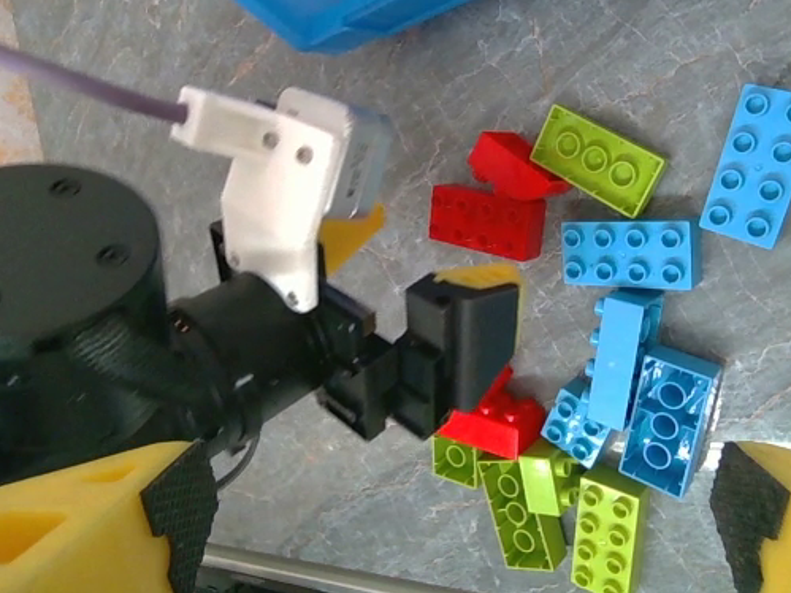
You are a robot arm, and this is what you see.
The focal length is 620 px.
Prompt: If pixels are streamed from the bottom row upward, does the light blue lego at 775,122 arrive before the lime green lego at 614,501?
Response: No

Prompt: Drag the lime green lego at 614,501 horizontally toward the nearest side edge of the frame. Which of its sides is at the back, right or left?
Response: Left

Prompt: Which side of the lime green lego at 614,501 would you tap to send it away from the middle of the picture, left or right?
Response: Left

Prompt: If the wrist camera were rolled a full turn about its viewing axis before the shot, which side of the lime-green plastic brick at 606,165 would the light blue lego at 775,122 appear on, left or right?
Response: Right

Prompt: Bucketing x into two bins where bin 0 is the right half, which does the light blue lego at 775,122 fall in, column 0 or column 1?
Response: Column 0

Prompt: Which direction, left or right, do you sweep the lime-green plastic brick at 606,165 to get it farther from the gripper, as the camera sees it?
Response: Right

